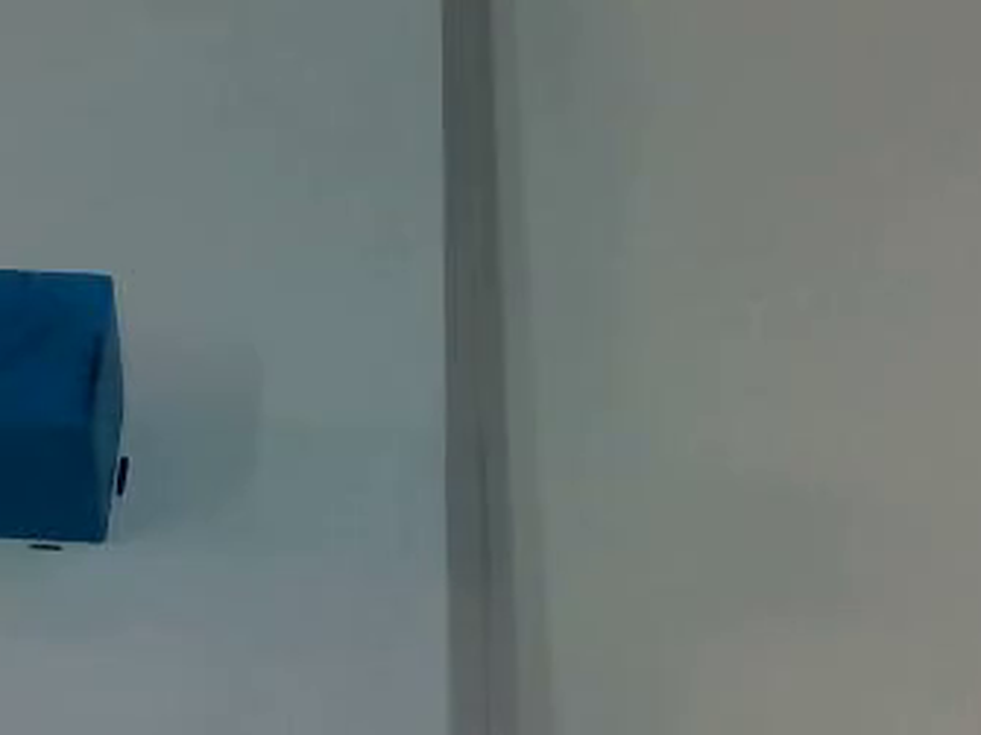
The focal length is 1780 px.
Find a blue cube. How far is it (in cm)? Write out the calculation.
Position in the image: (7, 402)
Endpoints: (8, 270), (8, 540)
Apparent size = 540 - 270 = 270 px
Physical size ≈ 6.9 cm
Depth = focal length · physical size / apparent size = 1780 · 6.9 / 270 = 45.5 cm
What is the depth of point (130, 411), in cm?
49.1
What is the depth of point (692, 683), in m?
0.44
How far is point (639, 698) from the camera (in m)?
0.44
